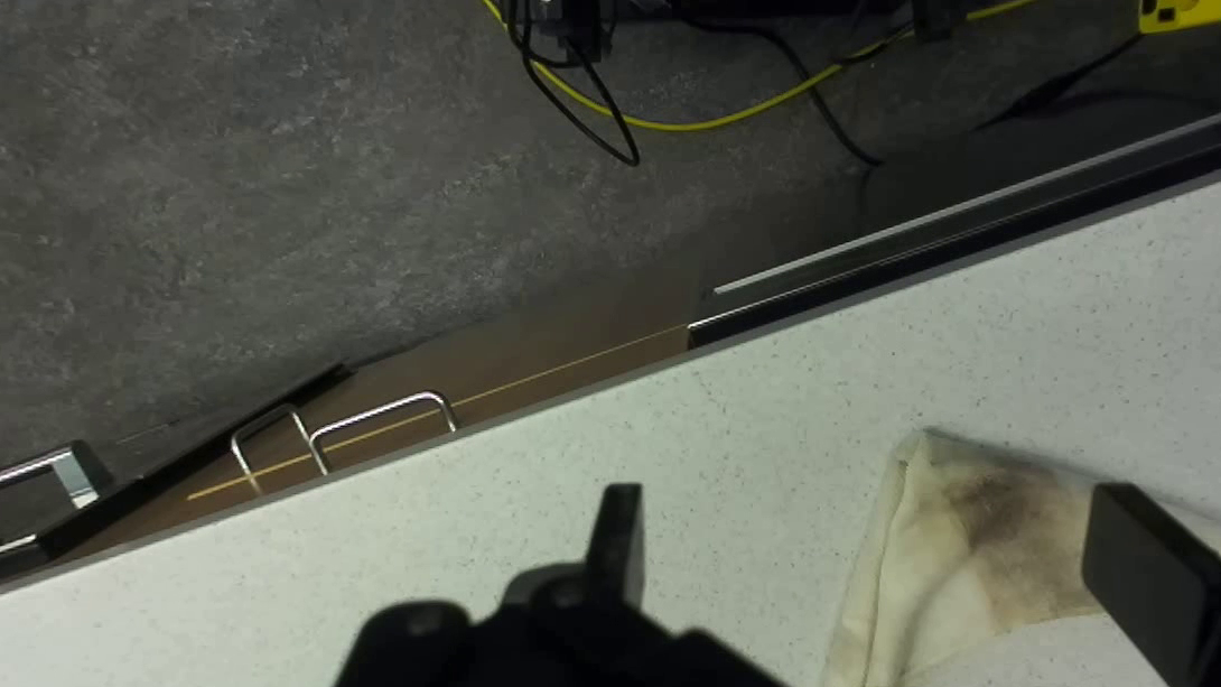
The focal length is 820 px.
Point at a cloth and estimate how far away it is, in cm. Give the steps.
Pixel: (965, 575)
Edges: (857, 558), (1062, 617)
Span in the image = √((1062 − 857)² + (617 − 558)²) = 213 px
True span ≈ 11.7 cm
Distance from the camera = focal length × true span / span in the image = 820 × 11.7 / 213 = 45.0 cm
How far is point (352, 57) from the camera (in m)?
1.292
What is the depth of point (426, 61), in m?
1.287
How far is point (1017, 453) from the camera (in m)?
0.461
